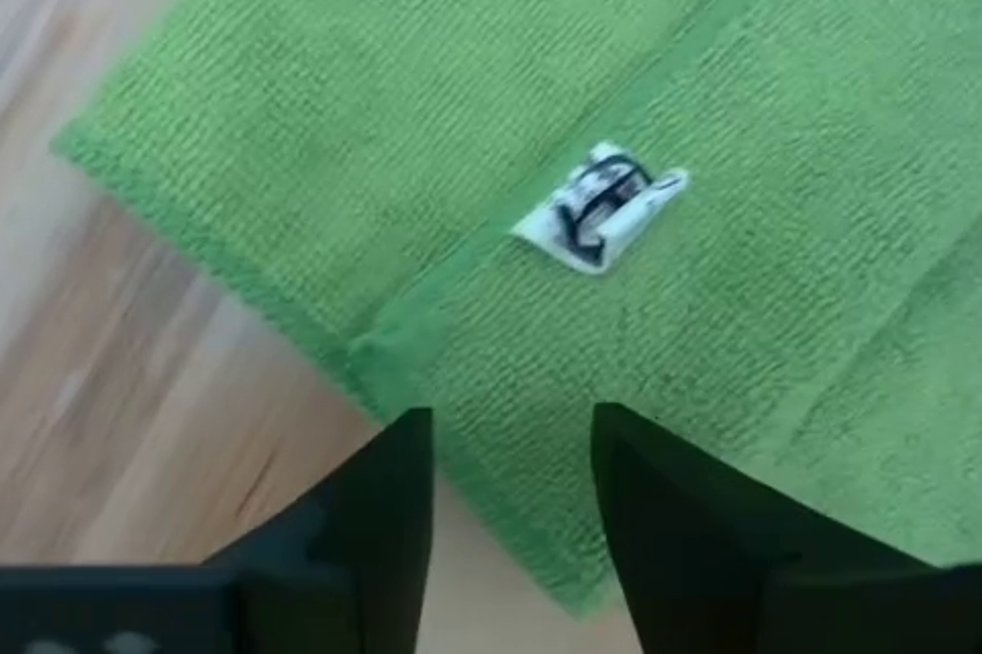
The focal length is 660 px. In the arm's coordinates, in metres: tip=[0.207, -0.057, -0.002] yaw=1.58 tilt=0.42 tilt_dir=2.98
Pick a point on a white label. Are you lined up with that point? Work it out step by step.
White label: pixel (595, 205)
Spot straight below the gripper: (505, 431)
Error right in the picture ≈ 0.016 m
Error up in the picture ≈ 0.040 m
Picture right, in the arm's axes = (cos(yaw), sin(yaw)) = (cos(1.58), sin(1.58)) = (-0.009, 1.000)
Picture up, in the arm's axes = (-sin(yaw), cos(yaw)) = (-1.000, -0.009)
Move = error right * picture right + error up * picture up = 0.016 * (-0.009, 1.000) + 0.040 * (-1.000, -0.009) = (-0.040, 0.016) m
New position = tip + move = (0.207, -0.057) + (-0.040, 0.016) = (0.167, -0.041) m
Length of the move = sqrt((-0.040)^2 + 0.016^2) = 0.043 m
Lined up (within 0.02 m)? 0.043 >= 0.02, so no
